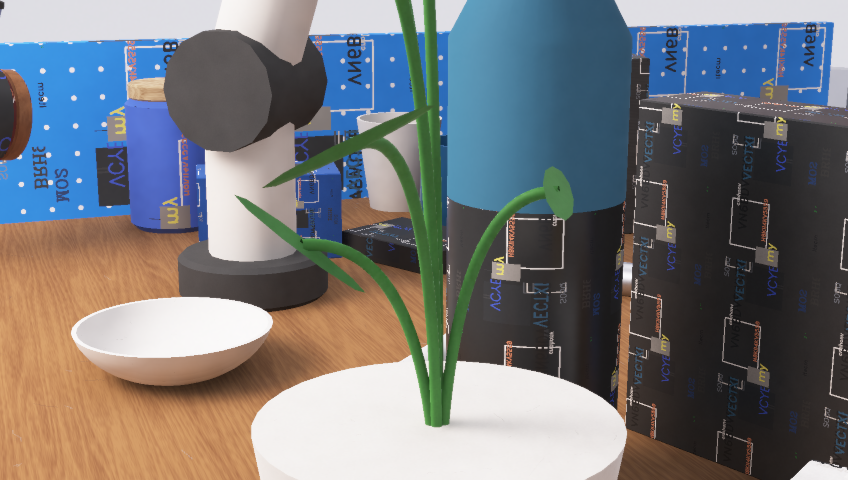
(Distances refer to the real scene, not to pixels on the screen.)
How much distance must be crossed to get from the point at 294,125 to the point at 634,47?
26.04 inches

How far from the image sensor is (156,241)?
3.831 feet

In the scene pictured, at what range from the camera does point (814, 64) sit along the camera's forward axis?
1611 mm

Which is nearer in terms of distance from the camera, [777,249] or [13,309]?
[777,249]

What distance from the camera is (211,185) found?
962mm

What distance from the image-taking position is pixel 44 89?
50.86 inches

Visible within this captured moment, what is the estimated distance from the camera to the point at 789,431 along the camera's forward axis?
25.35 inches

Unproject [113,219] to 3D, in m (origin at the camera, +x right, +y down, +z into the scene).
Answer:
(-0.311, -0.021, 1.256)

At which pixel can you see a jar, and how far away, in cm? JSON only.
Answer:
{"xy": [159, 163], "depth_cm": 117.5}

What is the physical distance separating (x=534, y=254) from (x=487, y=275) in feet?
0.085

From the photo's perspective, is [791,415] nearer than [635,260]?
Yes

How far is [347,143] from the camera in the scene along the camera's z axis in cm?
31.9

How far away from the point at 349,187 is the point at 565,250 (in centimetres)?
86.3

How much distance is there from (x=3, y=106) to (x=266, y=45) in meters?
0.279

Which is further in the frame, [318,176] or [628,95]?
[318,176]

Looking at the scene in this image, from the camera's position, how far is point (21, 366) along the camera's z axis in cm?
83.3

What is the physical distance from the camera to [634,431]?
2.384 ft

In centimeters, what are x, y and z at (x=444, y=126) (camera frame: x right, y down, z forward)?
(2.4, -13.2, 145.4)
